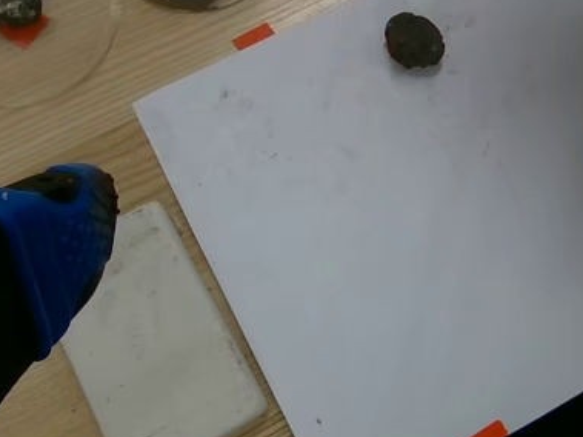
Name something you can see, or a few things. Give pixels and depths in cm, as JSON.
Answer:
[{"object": "white sheet", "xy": [428, 219], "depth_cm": 26.8}]

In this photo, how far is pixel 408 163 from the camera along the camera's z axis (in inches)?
10.81

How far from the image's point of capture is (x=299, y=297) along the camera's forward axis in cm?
26.1

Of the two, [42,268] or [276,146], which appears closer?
[42,268]

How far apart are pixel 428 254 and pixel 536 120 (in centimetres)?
8.3

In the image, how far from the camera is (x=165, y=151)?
11.05 inches

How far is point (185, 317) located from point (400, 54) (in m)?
0.153

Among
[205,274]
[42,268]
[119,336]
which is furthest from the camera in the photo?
[205,274]

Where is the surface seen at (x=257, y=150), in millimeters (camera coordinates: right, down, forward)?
(-15, -32, 279)

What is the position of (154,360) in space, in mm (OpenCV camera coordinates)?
(-54, 56, 242)

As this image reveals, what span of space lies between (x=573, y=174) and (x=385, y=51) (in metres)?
0.105

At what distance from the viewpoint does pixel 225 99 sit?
11.26 inches

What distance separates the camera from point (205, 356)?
24.2 centimetres

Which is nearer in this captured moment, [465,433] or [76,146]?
[465,433]

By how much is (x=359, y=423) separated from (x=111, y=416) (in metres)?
0.098

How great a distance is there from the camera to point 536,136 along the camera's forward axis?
276mm

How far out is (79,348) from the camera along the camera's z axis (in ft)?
0.798

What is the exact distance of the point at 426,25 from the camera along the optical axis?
0.908ft
